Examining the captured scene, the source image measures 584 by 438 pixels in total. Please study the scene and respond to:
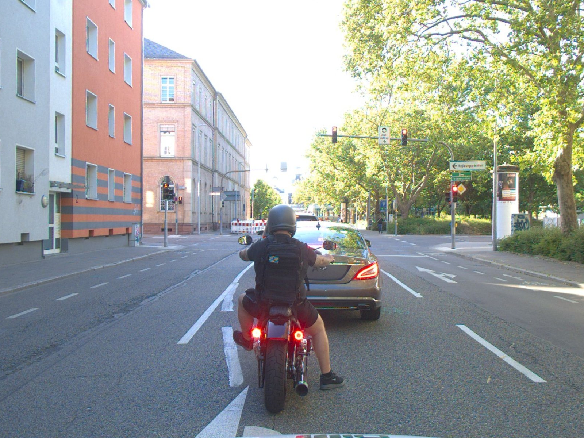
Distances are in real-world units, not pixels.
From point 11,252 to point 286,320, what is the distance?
51.7 ft

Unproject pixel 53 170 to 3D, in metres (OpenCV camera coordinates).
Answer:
(-8.17, -1.59, 20.46)

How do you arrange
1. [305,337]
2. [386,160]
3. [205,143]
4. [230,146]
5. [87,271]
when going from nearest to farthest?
1. [305,337]
2. [87,271]
3. [205,143]
4. [386,160]
5. [230,146]

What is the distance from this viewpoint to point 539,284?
14.4 m

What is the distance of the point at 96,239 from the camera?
82.1 ft

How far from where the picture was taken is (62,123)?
70.6 ft

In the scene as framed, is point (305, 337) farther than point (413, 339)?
No

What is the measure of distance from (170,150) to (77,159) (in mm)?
32391

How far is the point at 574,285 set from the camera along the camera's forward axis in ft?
47.0

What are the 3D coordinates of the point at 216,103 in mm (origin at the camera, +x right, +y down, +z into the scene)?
(-7786, -11357, 60782)

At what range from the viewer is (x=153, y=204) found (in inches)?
1910

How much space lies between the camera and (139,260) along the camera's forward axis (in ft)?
71.4

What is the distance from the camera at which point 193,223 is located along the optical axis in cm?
4964

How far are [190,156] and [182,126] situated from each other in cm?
241

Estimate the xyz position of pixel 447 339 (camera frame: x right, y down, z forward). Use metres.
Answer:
(1.99, 1.47, 7.49)

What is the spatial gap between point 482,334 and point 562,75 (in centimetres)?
1263

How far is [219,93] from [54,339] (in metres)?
54.6

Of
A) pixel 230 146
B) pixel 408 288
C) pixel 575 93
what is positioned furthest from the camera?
pixel 230 146

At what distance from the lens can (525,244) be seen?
23090mm

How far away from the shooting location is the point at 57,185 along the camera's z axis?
20.8m

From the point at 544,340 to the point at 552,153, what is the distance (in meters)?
15.6

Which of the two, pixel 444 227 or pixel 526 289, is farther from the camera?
pixel 444 227

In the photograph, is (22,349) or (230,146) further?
(230,146)
